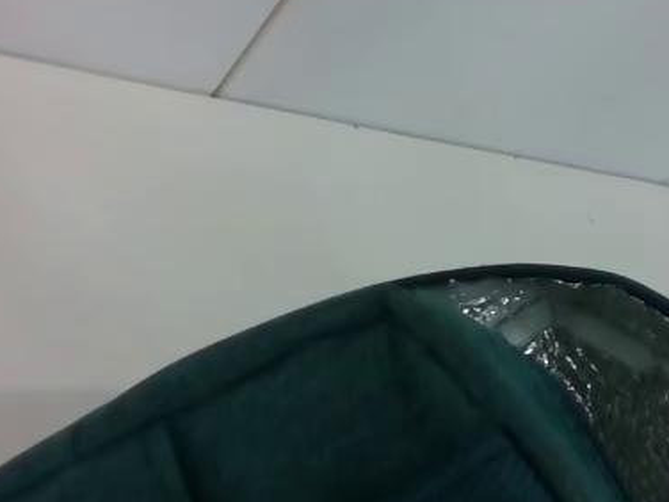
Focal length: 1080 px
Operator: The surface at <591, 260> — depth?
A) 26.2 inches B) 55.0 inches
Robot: A
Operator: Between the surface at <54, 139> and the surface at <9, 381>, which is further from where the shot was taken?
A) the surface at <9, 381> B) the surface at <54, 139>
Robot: B
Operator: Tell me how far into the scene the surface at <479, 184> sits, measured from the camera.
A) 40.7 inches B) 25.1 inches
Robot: B
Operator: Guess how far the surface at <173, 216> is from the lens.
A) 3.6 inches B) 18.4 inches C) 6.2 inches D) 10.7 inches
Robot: B
